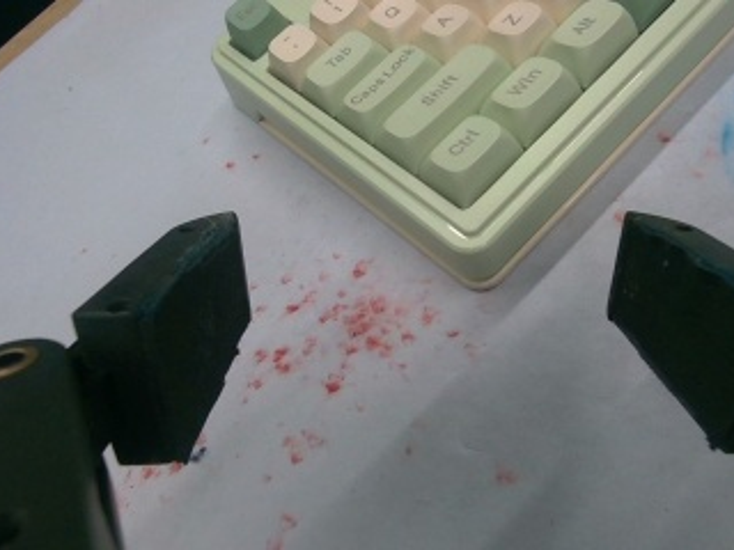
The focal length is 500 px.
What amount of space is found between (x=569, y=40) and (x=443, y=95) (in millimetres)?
36

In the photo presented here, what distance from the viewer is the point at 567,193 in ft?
0.423

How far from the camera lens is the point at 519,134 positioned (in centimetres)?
12.6

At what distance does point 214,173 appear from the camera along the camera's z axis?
204mm

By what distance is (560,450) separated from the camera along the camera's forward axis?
11.0 cm

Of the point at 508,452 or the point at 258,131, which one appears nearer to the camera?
the point at 508,452

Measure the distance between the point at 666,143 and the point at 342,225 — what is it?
0.100m

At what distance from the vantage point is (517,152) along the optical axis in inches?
4.94

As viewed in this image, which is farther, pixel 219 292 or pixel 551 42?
pixel 551 42

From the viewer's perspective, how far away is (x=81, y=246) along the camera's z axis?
21.5 cm

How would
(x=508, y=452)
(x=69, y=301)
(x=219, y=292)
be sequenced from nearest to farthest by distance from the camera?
1. (x=219, y=292)
2. (x=508, y=452)
3. (x=69, y=301)

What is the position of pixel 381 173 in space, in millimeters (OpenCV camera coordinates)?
(4, -29, 140)

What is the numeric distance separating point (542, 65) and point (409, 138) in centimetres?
4.0

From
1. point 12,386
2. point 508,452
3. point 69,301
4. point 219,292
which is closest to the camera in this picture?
point 12,386

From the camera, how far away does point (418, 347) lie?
13.6 centimetres

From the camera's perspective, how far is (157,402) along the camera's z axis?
0.073 meters

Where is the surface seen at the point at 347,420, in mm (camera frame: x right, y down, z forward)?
(-5, 39, 134)

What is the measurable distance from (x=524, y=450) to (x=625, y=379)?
0.029 meters

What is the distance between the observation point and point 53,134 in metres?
0.269

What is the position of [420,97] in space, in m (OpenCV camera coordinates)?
(0.015, -0.049, 0.137)

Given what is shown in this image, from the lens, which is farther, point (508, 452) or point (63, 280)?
point (63, 280)

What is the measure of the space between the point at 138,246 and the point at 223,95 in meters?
0.078

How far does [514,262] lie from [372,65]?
76 mm
